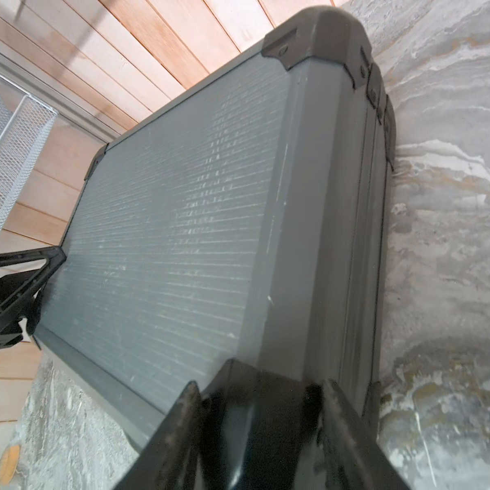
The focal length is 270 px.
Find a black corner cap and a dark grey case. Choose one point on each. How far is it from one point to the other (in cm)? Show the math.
Black corner cap: pixel (321, 33), depth ≈ 12.9 cm
Dark grey case: pixel (226, 235), depth ≈ 12.6 cm
Gap across the image ≈ 9.9 cm
Depth gap = 12.9 − 12.6 = 0.3 cm
Straight-line distance = √(gap across the image² + depth gap²) = √(9.9² + 0.3²) = 9.9 cm
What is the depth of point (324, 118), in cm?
11.7
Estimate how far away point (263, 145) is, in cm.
13.1
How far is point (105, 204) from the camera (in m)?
0.258
